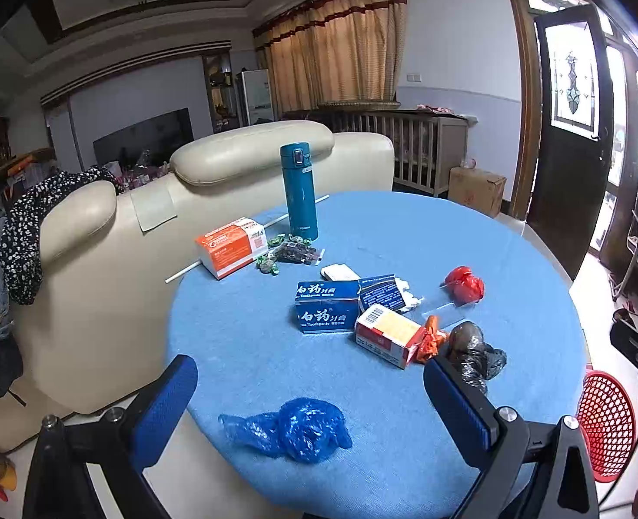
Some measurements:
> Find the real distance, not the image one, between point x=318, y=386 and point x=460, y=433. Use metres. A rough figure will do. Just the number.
0.26
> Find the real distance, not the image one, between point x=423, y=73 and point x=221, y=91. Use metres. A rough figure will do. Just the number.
3.37
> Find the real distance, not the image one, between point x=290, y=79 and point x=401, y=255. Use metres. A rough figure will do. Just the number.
4.19
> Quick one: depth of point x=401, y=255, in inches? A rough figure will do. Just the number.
21
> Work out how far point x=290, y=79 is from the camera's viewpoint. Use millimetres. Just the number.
3537
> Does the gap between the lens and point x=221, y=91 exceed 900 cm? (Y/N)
N
